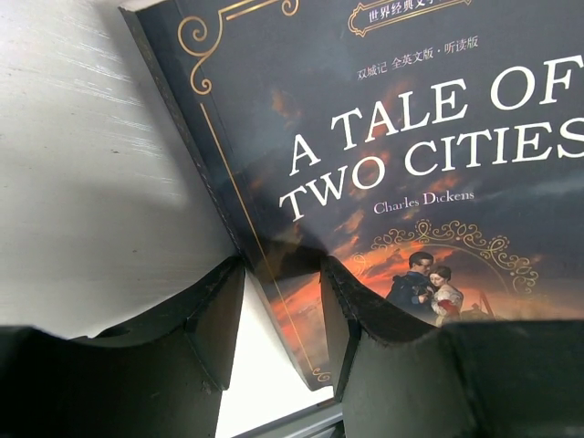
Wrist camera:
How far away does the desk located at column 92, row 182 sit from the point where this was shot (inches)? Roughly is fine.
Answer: Approximately 4 in.
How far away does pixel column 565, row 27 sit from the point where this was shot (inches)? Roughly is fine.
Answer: Approximately 4 in.
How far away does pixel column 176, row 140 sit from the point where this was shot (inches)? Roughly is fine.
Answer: Approximately 4 in.
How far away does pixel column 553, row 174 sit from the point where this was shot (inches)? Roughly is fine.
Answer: Approximately 5 in.
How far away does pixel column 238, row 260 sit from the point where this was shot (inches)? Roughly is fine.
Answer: Approximately 5 in.
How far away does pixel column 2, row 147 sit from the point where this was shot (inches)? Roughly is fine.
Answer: Approximately 3 in.
